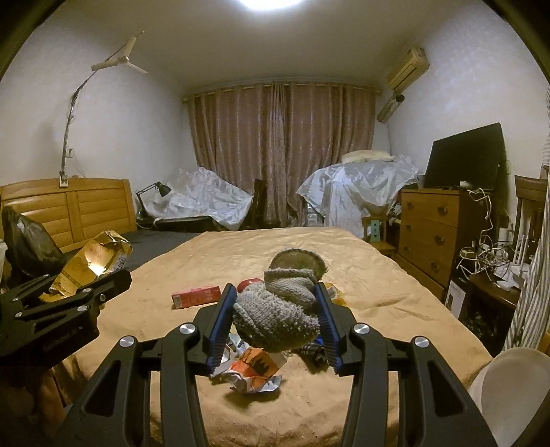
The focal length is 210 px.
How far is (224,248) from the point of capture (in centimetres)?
114.3

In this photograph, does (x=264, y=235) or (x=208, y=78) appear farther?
(x=208, y=78)

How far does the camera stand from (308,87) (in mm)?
2453

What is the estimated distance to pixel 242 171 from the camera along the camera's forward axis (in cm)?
278.3

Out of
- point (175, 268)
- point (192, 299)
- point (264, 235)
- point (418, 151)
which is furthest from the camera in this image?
point (418, 151)

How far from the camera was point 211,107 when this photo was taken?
262.4cm

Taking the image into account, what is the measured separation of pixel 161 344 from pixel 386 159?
2657 millimetres

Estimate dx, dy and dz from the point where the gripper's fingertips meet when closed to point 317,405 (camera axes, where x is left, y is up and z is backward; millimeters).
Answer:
(-56, -197, -82)

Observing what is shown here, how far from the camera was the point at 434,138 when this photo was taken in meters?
1.461

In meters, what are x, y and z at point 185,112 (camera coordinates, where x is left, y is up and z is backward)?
(1.405, 1.878, -2.693)

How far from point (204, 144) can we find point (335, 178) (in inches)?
75.93

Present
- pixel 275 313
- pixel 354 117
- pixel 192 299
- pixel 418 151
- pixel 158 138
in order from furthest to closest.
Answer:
pixel 354 117 > pixel 158 138 > pixel 418 151 > pixel 192 299 > pixel 275 313

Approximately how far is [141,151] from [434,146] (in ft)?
10.013

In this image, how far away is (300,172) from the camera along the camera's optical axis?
106.06 inches

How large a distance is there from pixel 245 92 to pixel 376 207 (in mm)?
2372

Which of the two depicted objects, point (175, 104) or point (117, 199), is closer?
point (117, 199)

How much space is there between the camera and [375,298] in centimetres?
48.4

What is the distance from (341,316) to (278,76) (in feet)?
10.771

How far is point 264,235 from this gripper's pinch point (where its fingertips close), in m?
1.267

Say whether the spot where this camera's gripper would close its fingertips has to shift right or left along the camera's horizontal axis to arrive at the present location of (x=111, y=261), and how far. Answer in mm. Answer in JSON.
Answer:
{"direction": "left", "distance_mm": 124}

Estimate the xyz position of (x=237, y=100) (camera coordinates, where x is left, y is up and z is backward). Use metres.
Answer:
(0.541, 1.898, -2.569)

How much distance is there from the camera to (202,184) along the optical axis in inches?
96.77

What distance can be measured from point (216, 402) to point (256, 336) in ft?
0.764

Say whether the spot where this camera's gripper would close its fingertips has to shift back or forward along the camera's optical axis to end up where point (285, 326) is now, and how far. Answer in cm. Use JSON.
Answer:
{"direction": "back", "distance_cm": 3.8}

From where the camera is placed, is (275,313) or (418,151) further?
(418,151)

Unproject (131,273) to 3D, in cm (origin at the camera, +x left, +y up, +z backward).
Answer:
(61.4, -17.2, -73.8)

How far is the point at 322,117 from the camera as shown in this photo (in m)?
2.540
